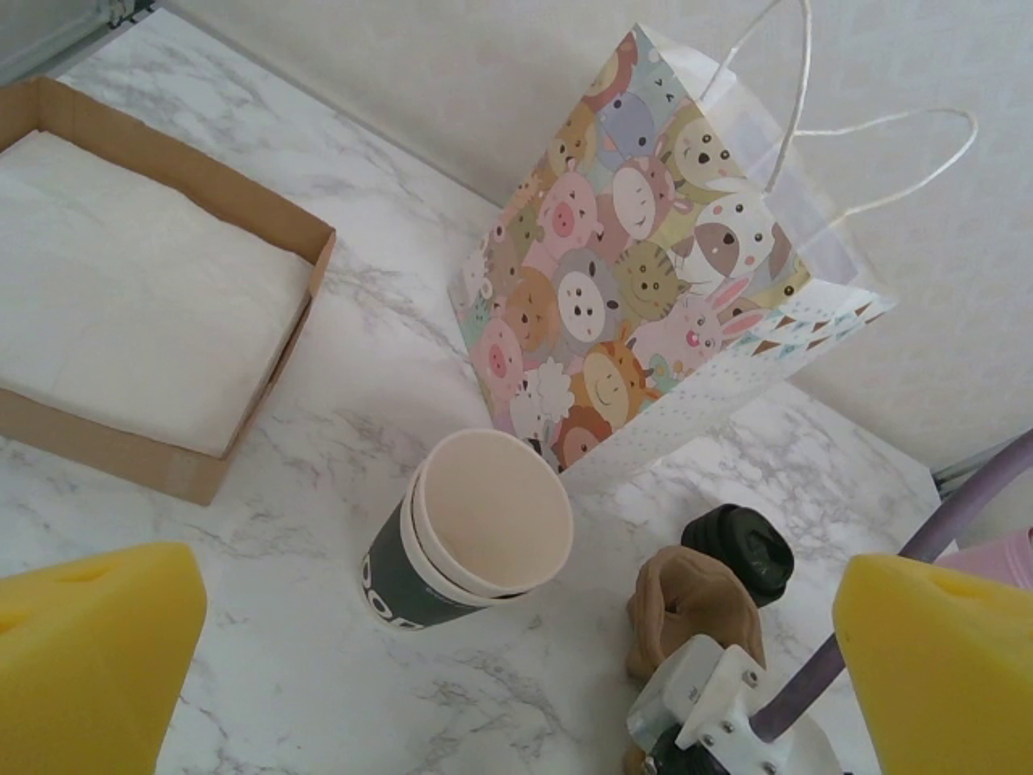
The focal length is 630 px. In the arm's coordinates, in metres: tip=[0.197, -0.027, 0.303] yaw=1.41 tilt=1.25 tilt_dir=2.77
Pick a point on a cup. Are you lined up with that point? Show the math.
Cup: pixel (493, 520)
Spot straight below the gripper: below the image
Error right in the image ≈ 0.108 m
Error up in the image ≈ 0.123 m
Image right, in the arm's axes = (cos(yaw), sin(yaw)) = (cos(1.41), sin(1.41)) = (0.160, 0.987)
Image up, in the arm's axes = (-sin(yaw), cos(yaw)) = (-0.987, 0.160)
Move = error right × image right + error up × image up = 0.108 × (0.160, 0.987) + 0.123 × (-0.987, 0.160) = (-0.104, 0.126) m
New position = tip + move = (0.197, -0.027) + (-0.104, 0.126) = (0.093, 0.099) m
Distance to move = √((-0.104)² + 0.126²) = 0.163 m
Lined up (within 0.02 m)? 0.163 ≥ 0.02, so no
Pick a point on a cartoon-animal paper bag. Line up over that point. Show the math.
Cartoon-animal paper bag: pixel (643, 289)
Spot straight below the gripper: below the image
Error right in the image ≈ 0.156 m
Error up in the image ≈ 0.252 m
Image right, in the arm's axes = (cos(yaw), sin(yaw)) = (cos(1.41), sin(1.41)) = (0.160, 0.987)
Image up, in the arm's axes = (-sin(yaw), cos(yaw)) = (-0.987, 0.160)
Move = error right × image right + error up × image up = 0.156 × (0.160, 0.987) + 0.252 × (-0.987, 0.160) = (-0.224, 0.194) m
New position = tip + move = (0.197, -0.027) + (-0.224, 0.194) = (-0.027, 0.167) m
Distance to move = √((-0.224)² + 0.194²) = 0.296 m
Lined up to begin with (within 0.02 m)? 0.296 ≥ 0.02, so no
